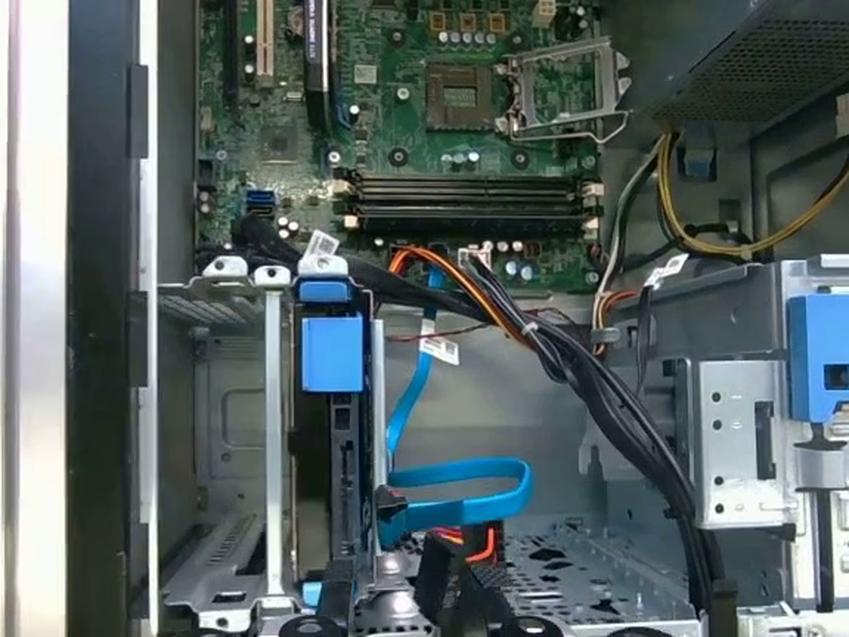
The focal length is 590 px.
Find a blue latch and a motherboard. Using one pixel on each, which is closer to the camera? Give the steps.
Blue latch: at (817, 317), depth ~ 20.5 cm
Motherboard: at (365, 121), depth ~ 35.3 cm
Comparison: 20.5 < 35.3
Closer to the camera: blue latch
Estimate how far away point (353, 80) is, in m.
0.353
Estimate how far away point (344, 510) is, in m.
0.211
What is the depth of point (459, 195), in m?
0.348
